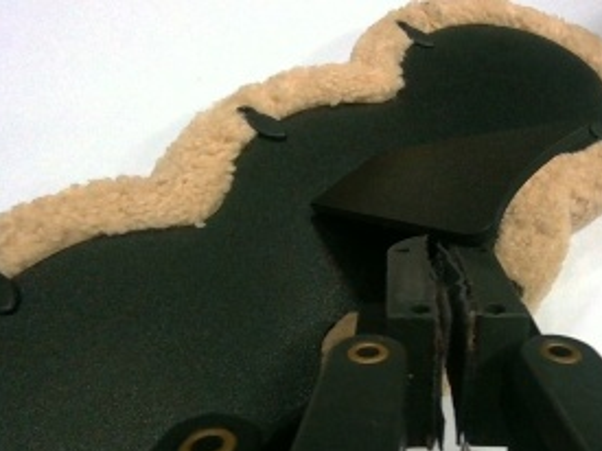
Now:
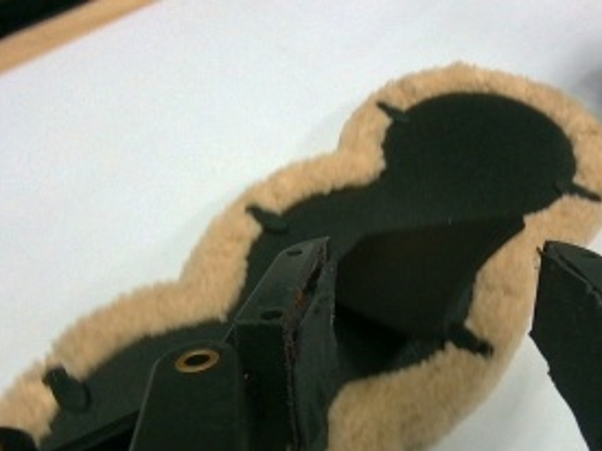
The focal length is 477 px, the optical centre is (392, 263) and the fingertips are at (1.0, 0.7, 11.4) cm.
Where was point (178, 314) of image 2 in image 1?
[144, 213]
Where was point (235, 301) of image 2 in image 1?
[216, 205]
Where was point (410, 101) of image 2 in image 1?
[433, 25]
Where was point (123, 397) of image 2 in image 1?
[63, 302]
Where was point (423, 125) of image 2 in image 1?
[447, 51]
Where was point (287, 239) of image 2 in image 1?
[283, 147]
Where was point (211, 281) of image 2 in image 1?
[189, 181]
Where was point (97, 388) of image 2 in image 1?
[29, 288]
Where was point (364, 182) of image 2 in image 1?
[378, 98]
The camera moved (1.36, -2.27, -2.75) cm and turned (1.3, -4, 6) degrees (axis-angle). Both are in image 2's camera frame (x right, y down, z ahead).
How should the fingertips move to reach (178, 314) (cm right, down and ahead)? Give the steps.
Match in image 1: (144, 213)
Lens distortion: small
Without the rotation = (144, 213) rotated by (-1.3, 4, -6) degrees = (182, 249)
Parallax in y = 249 − 314 = -65 px
Pixels from centre = 249 − 263 = -14 px
Depth = (focal length × move down − pixels from centre × move ahead) ÷ parallax = (477 × (-2.27) − (-14) × (-2.75)) ÷ (-65) = (-1082.79 − 38.5) ÷ (-65) = -1121.29 ÷ (-65) = 17.3 cm
Right of the camera = (x − centre x) × depth ÷ focal length = (178 − 392) × 17.3 ÷ 477 = -7.8 cm
Down from the camera = (y − centre y) × depth ÷ focal length = (314 − 263) × 17.3 ÷ 477 = 1.8 cm
Offset = (right, down, depth) − fingertips = (-7.8, 1.8, 17.3) − (1.0, 0.7, 11.4) = (-8.8, 1.1, 5.9) cm
Between the fingers? no
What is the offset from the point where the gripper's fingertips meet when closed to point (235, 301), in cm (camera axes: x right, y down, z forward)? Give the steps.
Match in image 1: (216, 205)
Lens distortion: small
Without the rotation = (216, 205) rotated by (-1.3, 4, -6) degrees = (249, 234)
Parallax in y = 234 − 301 = -67 px
Pixels from centre = 234 − 263 = -29 px
Depth = (focal length × move down − pixels from centre × move ahead) ÷ parallax = (477 × (-2.27) − (-29) × (-2.75)) ÷ (-67) = (-1082.79 − 79.75) ÷ (-67) = -1162.54 ÷ (-67) = 17.4 cm
Right of the camera = (x − centre x) × depth ÷ focal length = (235 − 392) × 17.4 ÷ 477 = -5.7 cm
Down from the camera = (y − centre y) × depth ÷ focal length = (301 − 263) × 17.4 ÷ 477 = 1.4 cm
Offset = (right, down, depth) − fingertips = (-5.7, 1.4, 17.4) − (1.0, 0.7, 11.4) = (-6.7, 0.7, 6.0) cm
Between the fingers? no
